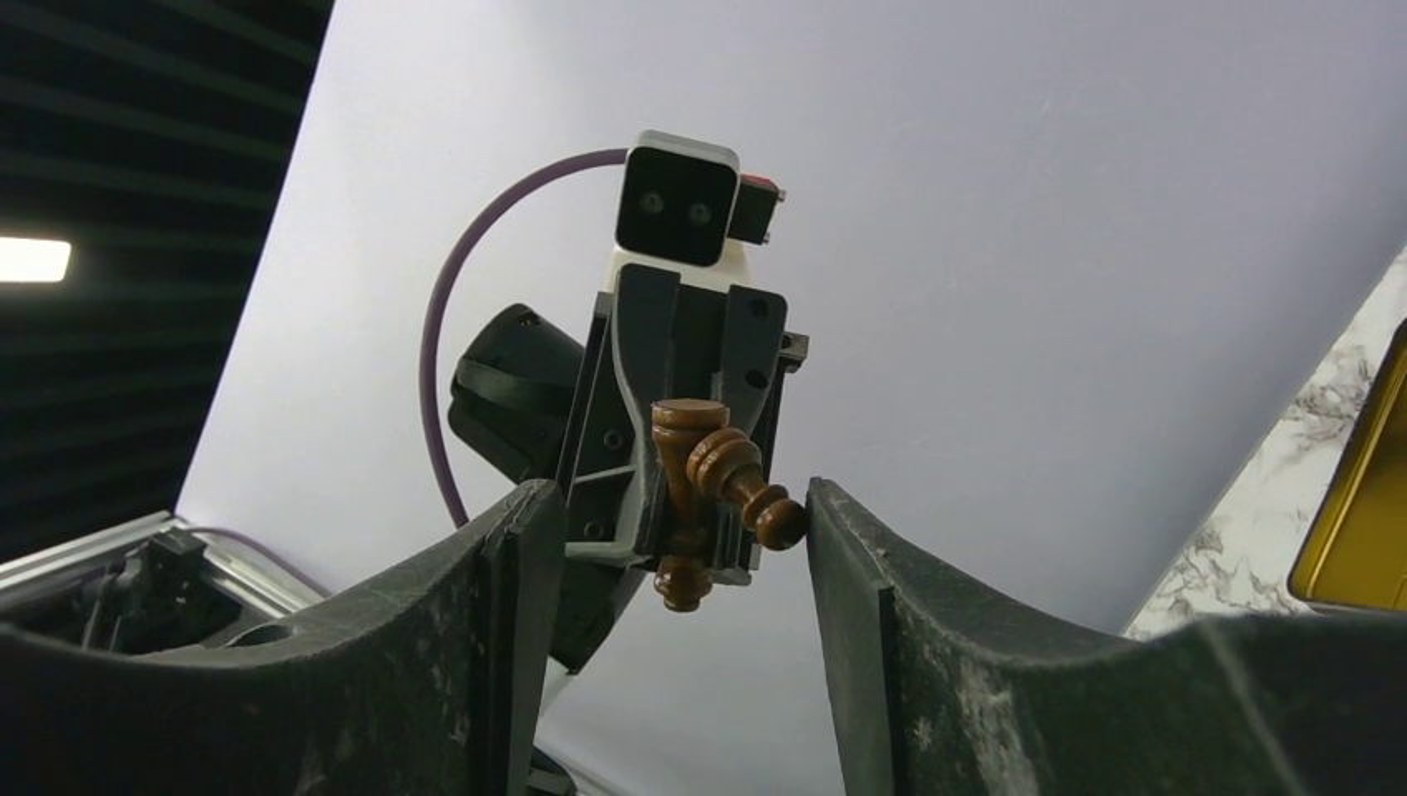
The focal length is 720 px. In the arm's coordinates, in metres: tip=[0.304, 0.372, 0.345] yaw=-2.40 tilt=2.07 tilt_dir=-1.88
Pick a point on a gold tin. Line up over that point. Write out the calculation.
Gold tin: pixel (1351, 564)
Spot straight below the gripper: (694, 501)
Offset right in the picture ~ 0.163 m
Offset up in the picture ~ 0.222 m (measured in the arm's xy plane; from this camera angle, the point appears below the landing spot)
Picture right, in the arm's axes = (cos(yaw), sin(yaw)) = (cos(-2.40), sin(-2.40)) = (-0.737, -0.675)
Picture up, in the arm's axes = (-sin(yaw), cos(yaw)) = (0.675, -0.737)
Move = offset right * picture right + offset up * picture up = 0.163 * (-0.737, -0.675) + 0.222 * (0.675, -0.737) = (0.030, -0.274) m
Goal = tip + move = (0.304, 0.372) + (0.030, -0.274) = (0.334, 0.098) m
Distance to move = sqrt(0.030**2 + (-0.274)**2) = 0.276 m
Lined up before moving (within 0.02 m)? 0.276 >= 0.02, so no
